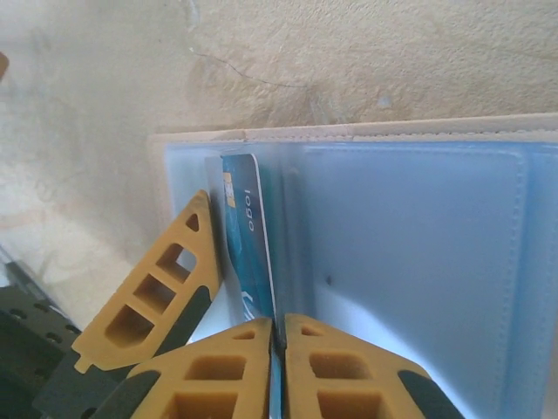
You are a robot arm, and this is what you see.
Going by the picture from the wrist, should the gripper shift up or shift down to point at the blue credit card at pixel 248,236?
up
Relative to the gripper, how far over to the left or right is the blue credit card at pixel 248,236?
left: 9 mm
